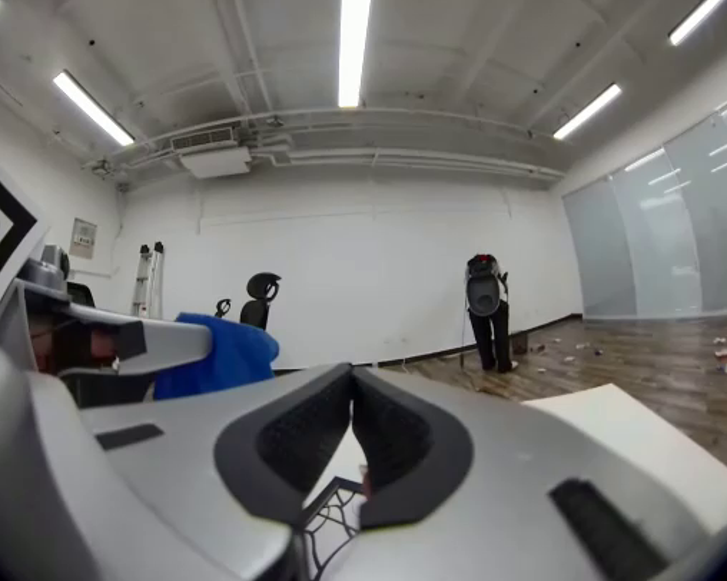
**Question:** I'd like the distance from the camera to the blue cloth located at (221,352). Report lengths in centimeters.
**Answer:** Roughly 14.7 cm.

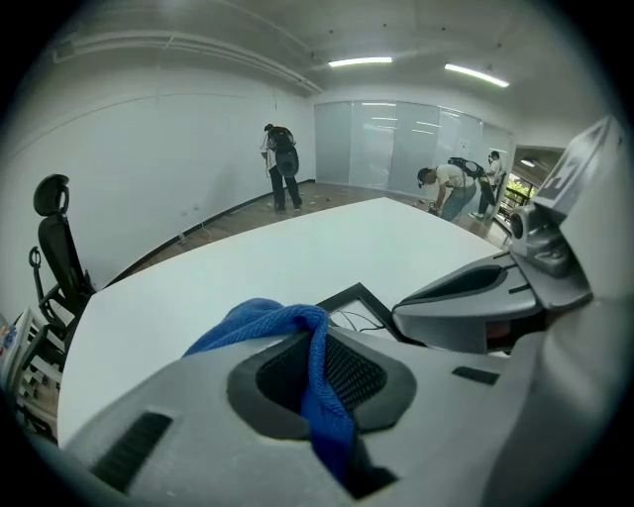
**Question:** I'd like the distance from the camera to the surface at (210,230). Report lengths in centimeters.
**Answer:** Roughly 211.0 cm.

